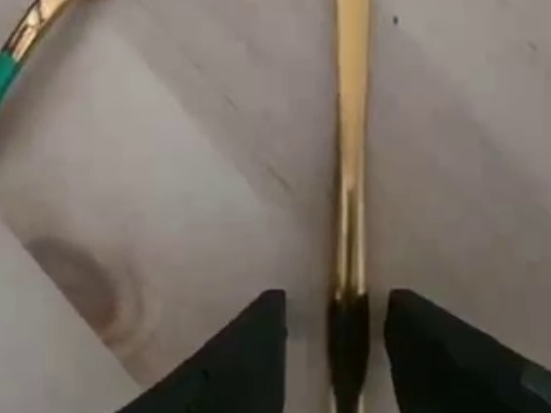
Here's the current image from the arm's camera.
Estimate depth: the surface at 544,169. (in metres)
Somewhere near 0.103 metres.
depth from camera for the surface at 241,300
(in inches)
Roughly 4.3 inches from the viewpoint.
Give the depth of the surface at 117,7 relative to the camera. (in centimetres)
Approximately 11.1 centimetres.
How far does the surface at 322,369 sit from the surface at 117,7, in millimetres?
Best guess: 81 millimetres.
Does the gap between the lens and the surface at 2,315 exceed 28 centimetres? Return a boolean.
false
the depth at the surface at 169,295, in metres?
0.109 metres or so.
